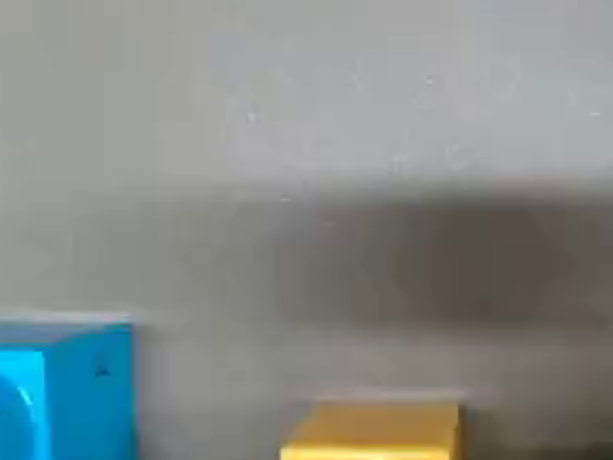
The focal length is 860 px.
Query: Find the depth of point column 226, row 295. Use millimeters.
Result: ~192 mm
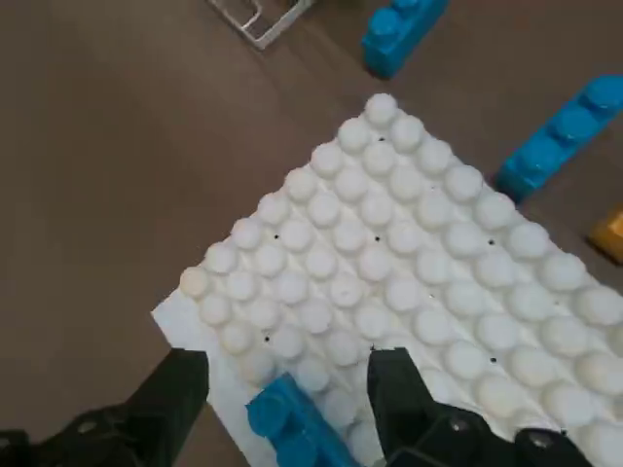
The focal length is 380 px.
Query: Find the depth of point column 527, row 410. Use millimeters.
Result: ~257 mm
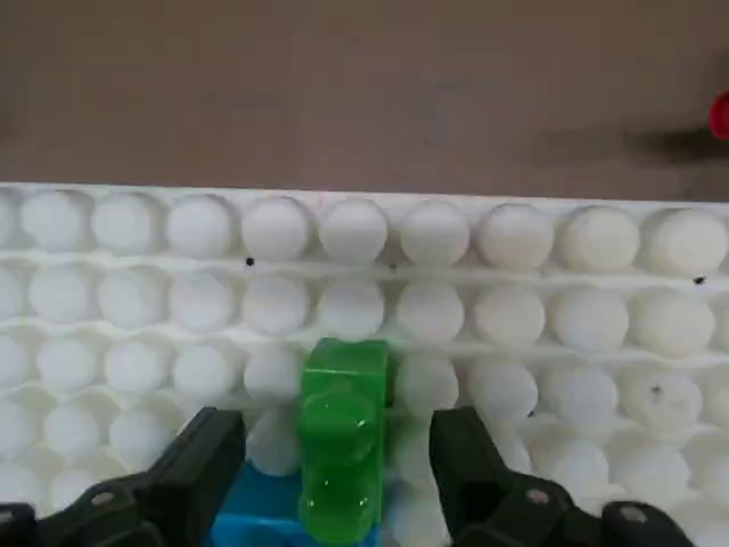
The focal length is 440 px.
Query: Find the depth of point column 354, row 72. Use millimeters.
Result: ~197 mm
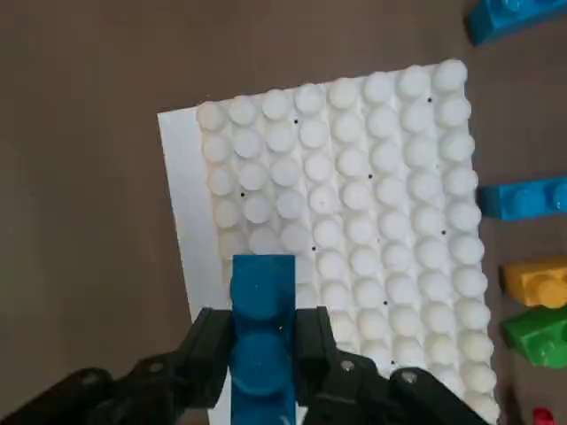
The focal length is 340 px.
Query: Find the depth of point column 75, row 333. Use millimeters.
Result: ~387 mm
